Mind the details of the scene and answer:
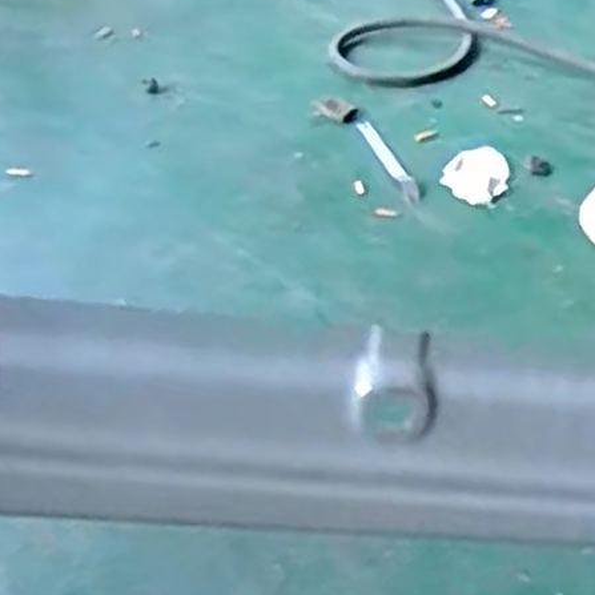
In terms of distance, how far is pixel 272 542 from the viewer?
953 mm

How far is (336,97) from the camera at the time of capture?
1.726m

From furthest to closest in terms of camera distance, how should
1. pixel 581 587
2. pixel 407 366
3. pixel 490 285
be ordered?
pixel 490 285 → pixel 581 587 → pixel 407 366

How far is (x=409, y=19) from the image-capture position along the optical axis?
1954 mm

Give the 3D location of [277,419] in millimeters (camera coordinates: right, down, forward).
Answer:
(-9, 53, 435)

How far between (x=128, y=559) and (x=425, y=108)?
40.09 inches

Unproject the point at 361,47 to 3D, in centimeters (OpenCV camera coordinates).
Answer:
(11.9, -46.3, 189.5)

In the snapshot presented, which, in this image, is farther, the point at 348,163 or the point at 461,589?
the point at 348,163

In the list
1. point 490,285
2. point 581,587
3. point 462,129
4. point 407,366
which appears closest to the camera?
point 407,366

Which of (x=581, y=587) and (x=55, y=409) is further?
(x=581, y=587)

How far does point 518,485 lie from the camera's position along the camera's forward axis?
0.442m

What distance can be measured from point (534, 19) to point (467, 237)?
760mm

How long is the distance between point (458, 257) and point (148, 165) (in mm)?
515

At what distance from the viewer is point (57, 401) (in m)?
0.425

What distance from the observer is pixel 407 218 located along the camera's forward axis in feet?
4.689

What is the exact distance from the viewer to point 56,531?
3.149 feet

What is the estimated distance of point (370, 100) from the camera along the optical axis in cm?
173.2

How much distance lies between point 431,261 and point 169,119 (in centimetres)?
53.5

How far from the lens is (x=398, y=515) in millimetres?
447

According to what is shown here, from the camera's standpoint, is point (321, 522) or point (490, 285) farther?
point (490, 285)

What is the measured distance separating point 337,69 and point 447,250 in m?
0.568

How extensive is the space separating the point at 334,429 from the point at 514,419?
7.8cm

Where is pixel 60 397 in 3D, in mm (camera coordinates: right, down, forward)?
(-99, 42, 425)
